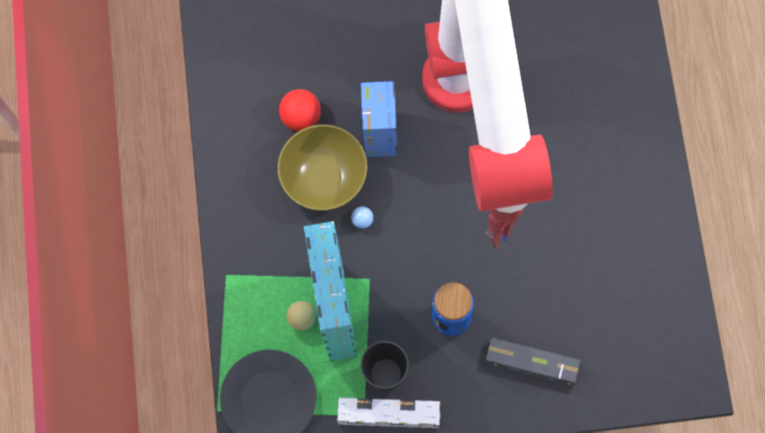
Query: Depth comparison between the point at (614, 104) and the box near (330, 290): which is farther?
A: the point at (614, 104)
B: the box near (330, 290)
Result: A
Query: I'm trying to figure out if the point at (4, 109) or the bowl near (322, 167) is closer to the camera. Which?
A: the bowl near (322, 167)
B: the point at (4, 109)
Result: A
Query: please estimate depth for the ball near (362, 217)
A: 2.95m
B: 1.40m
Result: A
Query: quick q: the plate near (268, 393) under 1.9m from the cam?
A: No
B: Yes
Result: A
